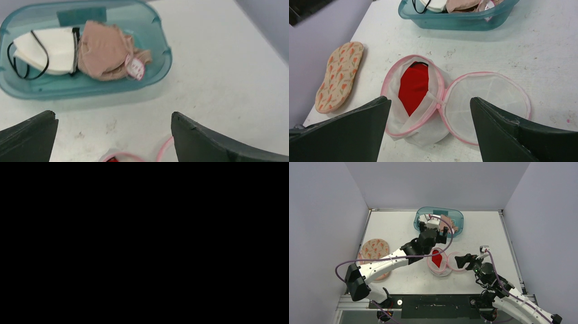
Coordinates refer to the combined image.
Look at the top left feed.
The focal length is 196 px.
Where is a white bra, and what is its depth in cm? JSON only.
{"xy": [51, 50], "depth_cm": 45.1}
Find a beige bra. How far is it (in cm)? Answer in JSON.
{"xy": [105, 50], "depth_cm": 45.3}
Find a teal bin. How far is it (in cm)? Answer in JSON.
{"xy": [19, 90], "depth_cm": 37.2}
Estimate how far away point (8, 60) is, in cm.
41.3
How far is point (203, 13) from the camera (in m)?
0.60
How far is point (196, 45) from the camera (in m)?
0.55
